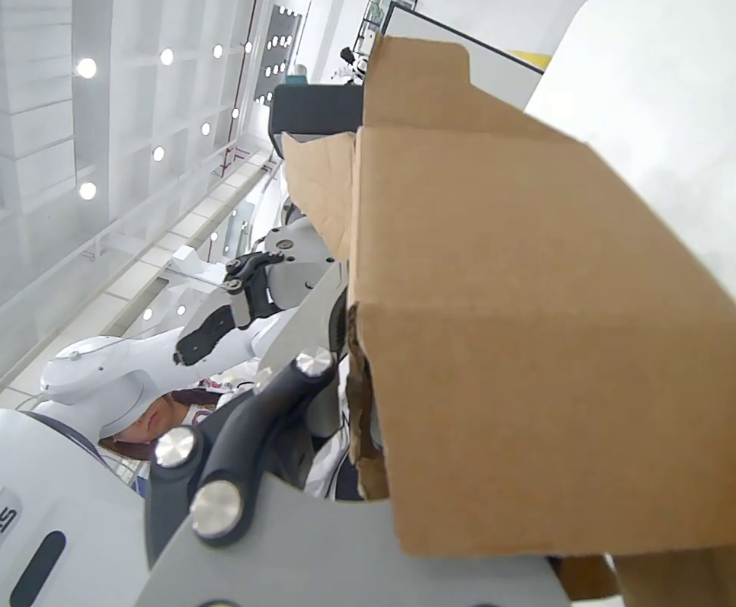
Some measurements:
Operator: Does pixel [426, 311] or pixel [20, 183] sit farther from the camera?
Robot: pixel [20, 183]
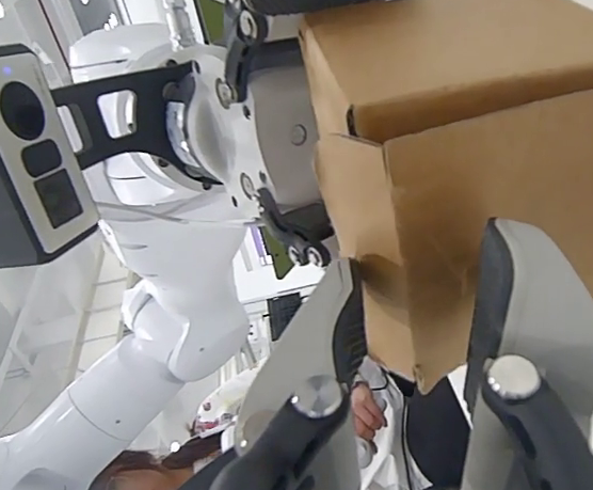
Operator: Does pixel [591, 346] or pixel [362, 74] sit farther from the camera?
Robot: pixel [362, 74]
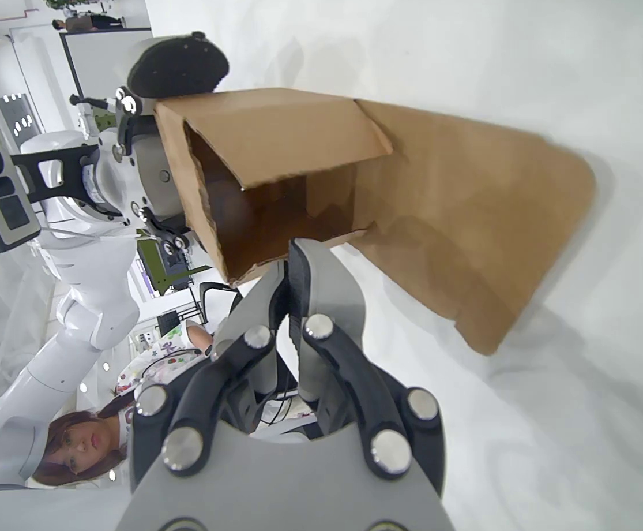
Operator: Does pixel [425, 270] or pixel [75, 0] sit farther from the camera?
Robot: pixel [75, 0]
